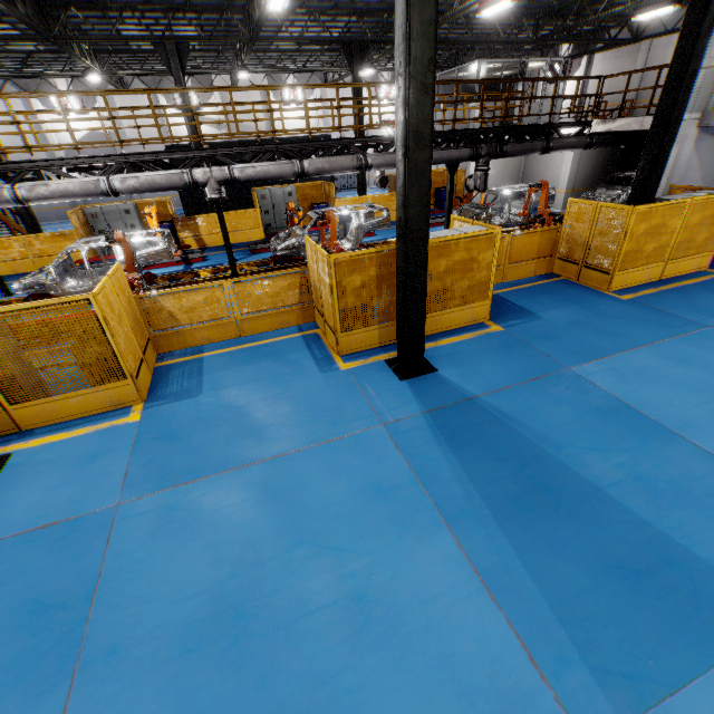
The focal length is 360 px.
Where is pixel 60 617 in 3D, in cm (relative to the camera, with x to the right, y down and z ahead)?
(-313, 276, 378)

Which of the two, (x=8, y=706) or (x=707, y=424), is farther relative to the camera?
(x=707, y=424)

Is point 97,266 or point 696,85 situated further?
point 97,266

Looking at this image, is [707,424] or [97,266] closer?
[707,424]

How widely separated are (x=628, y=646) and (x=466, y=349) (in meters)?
5.42

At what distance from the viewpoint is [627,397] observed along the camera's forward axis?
20.3ft

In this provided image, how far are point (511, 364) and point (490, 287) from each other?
7.36ft

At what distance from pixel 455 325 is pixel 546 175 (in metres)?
16.8

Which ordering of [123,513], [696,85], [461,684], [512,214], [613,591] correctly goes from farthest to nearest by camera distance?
[512,214] > [696,85] > [123,513] > [613,591] > [461,684]

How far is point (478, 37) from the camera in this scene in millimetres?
18562

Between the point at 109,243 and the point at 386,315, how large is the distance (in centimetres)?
777

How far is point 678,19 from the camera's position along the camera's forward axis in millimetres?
19516

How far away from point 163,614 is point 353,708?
2141 millimetres

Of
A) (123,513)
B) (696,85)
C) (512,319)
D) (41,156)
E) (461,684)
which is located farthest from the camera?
(41,156)

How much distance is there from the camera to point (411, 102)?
4.93m

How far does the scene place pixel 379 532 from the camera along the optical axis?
4.36 metres

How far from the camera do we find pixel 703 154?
38.0 feet

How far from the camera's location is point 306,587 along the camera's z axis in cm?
388

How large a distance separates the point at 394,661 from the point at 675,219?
485 inches

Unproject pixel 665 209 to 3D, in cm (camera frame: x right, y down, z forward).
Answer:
(809, -388, 937)

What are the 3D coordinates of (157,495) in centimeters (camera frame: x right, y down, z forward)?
(-281, 196, 504)

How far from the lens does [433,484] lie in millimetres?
4914

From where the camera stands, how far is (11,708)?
10.4ft
